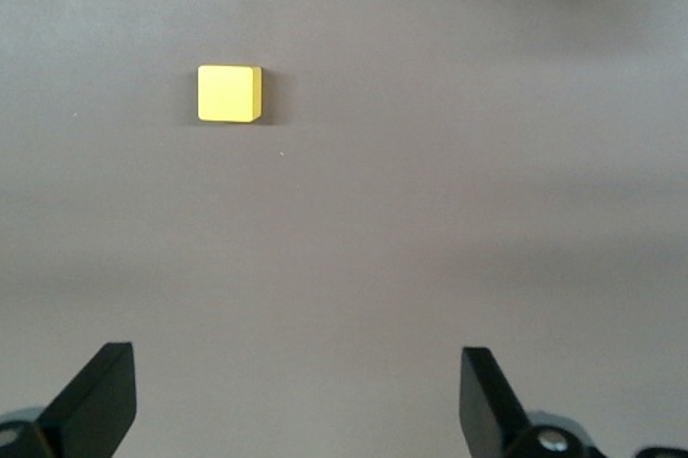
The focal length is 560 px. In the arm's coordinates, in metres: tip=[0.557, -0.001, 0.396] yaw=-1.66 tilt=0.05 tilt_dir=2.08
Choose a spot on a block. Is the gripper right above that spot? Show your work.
Block: pixel (229, 92)
Where the gripper would land: (341, 161)
Gap right in the picture ≈ -0.099 m
Gap up in the picture ≈ 0.069 m
Picture right, in the arm's axes = (cos(yaw), sin(yaw)) = (cos(-1.66), sin(-1.66)) = (-0.089, -0.996)
Picture up, in the arm's axes = (-sin(yaw), cos(yaw)) = (0.996, -0.089)
Move = gap right · picture right + gap up · picture up = -0.099 · (-0.089, -0.996) + 0.069 · (0.996, -0.089) = (0.078, 0.092) m
Target = tip + move = (0.557, -0.001) + (0.078, 0.092) = (0.635, 0.091) m
Distance to move = √(0.078² + 0.092²) = 0.121 m
Lined up (within 0.02 m)? 0.121 ≥ 0.02, so no
